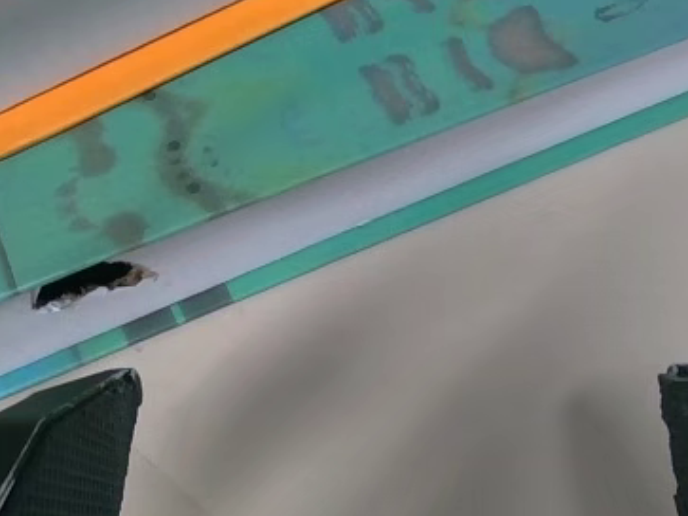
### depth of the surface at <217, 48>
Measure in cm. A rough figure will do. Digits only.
14

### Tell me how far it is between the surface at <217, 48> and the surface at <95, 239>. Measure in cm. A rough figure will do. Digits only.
4

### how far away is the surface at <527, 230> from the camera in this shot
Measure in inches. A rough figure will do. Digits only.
6

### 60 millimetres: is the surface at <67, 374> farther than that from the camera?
Yep

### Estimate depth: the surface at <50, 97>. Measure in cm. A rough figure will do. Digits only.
14

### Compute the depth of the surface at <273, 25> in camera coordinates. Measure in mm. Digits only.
146

